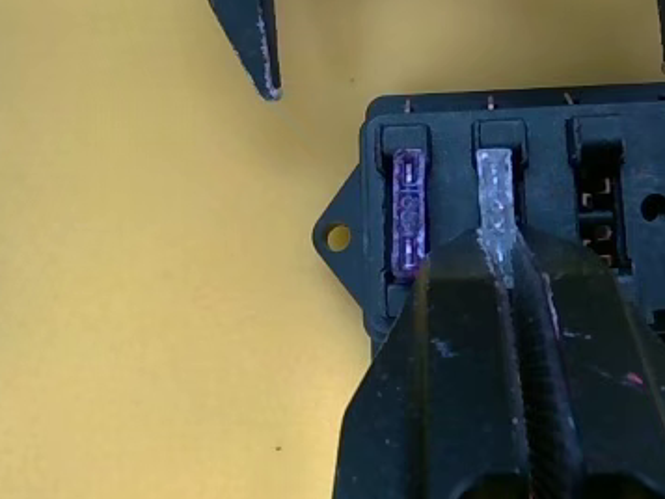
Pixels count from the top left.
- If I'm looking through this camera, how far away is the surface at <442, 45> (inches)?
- 5.5 in.
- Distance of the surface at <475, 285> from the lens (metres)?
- 0.077 m.
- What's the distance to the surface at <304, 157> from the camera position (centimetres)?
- 14.1 cm.
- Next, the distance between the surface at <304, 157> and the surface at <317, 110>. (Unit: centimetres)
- 0.9 cm.
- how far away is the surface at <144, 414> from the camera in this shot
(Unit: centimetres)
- 14.3 cm.
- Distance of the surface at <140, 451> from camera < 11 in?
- Yes.
